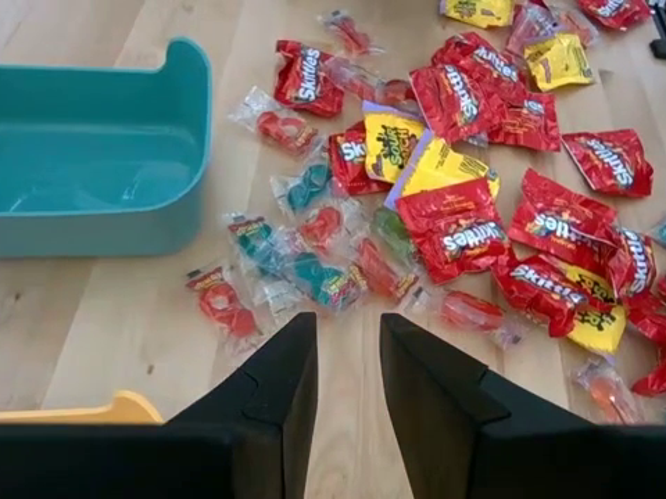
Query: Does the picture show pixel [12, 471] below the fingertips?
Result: yes
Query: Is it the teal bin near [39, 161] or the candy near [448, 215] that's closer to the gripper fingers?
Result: the candy
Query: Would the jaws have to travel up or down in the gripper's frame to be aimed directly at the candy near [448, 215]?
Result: down
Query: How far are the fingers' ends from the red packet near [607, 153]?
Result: 39.3 cm
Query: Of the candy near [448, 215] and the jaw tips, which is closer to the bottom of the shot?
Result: the jaw tips
